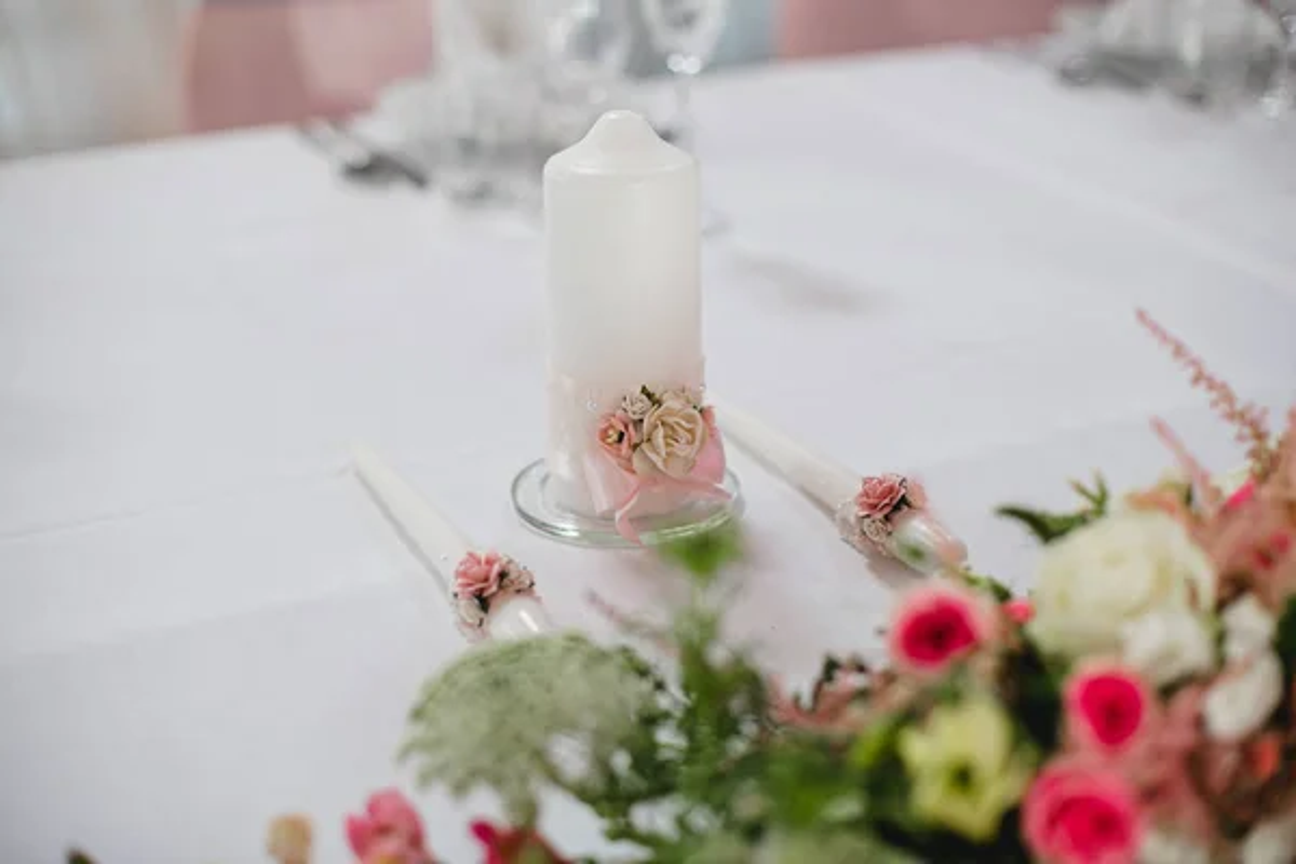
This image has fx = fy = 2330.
Estimate how far from the lens the pink ribbon on candle at (668,484) is.
Answer: about 1066 millimeters
Depth estimate for the small pink rose decoration at (938,627), please.
Answer: about 724 millimeters
Distance of pixel (623,525) from the lens?
Answer: about 1064 millimeters
